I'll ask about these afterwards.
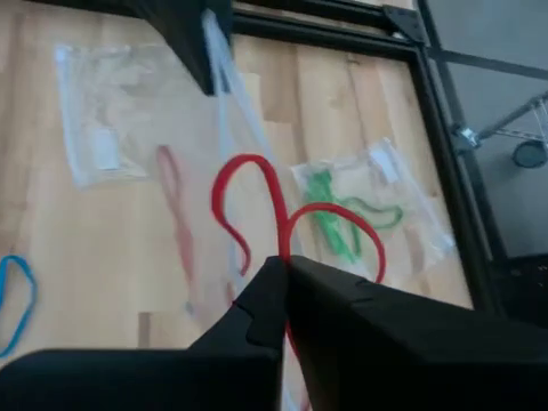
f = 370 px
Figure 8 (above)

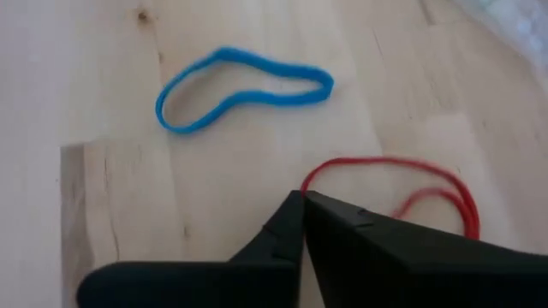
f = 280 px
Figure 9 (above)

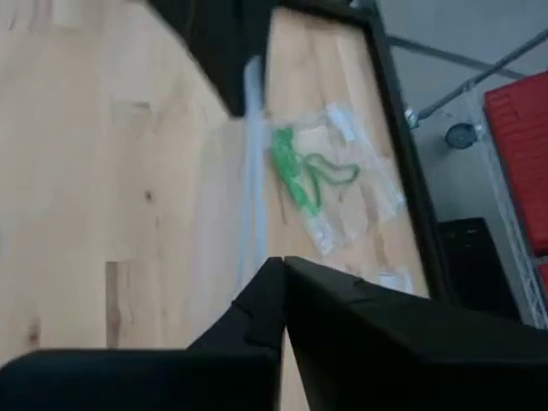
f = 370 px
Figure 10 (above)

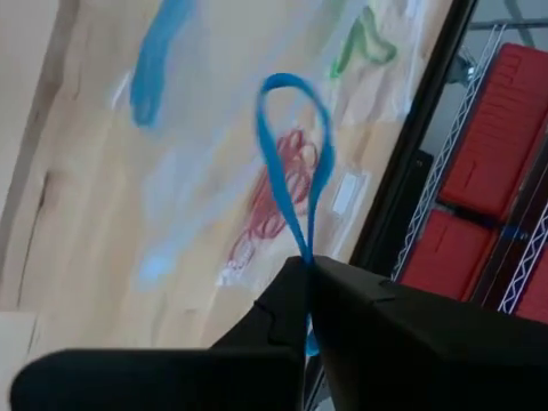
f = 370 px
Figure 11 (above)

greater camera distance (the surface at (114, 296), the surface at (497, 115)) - The surface at (497, 115).
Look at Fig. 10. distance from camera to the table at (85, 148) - 0.317 m.
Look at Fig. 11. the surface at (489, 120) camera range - 1.198 m.
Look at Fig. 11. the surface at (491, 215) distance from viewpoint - 1.195 m.
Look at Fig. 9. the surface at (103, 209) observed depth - 0.097 m.
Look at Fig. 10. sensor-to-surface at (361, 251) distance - 0.424 m.
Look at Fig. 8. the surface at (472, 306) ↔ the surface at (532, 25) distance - 2.462 m.
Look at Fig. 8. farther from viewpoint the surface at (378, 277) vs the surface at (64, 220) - The surface at (378, 277).
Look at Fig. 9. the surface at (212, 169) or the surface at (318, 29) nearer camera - The surface at (212, 169).
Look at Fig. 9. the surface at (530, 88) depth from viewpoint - 0.124 m.
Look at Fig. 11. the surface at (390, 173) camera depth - 0.447 m.
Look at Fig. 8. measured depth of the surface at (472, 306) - 0.428 m.
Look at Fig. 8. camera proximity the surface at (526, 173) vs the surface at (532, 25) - The surface at (526, 173).
